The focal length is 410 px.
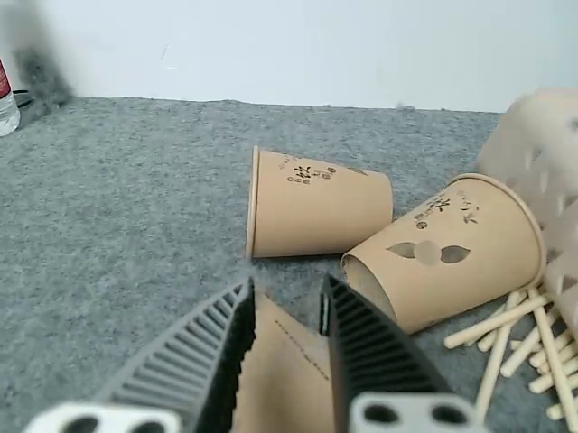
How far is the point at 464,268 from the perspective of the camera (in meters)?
0.185

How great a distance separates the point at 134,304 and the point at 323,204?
11.4 centimetres

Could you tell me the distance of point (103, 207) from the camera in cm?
27.8

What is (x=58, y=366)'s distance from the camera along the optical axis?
0.196m

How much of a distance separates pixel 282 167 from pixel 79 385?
0.141m

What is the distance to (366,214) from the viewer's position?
0.727ft

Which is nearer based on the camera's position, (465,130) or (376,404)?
(376,404)

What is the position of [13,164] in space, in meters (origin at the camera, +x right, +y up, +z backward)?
(-0.208, 0.038, -0.323)

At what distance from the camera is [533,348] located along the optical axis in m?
0.199

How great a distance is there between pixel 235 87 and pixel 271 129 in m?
0.085

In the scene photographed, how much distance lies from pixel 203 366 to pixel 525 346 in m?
0.175

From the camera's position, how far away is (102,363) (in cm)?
19.6

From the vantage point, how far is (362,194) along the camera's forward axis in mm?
222

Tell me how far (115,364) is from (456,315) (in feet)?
0.554

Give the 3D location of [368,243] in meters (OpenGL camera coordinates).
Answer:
(0.044, -0.015, -0.201)

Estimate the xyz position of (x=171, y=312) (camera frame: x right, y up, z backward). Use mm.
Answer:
(-57, -52, -215)

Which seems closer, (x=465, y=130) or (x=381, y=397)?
(x=381, y=397)

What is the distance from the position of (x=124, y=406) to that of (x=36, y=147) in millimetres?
330

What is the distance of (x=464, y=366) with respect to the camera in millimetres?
193

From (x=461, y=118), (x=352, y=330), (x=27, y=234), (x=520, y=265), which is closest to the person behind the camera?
(x=352, y=330)

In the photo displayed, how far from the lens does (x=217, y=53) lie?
0.390 metres

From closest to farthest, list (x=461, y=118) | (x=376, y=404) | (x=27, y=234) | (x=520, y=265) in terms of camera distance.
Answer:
(x=376, y=404) < (x=520, y=265) < (x=27, y=234) < (x=461, y=118)

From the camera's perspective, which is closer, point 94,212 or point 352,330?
point 352,330
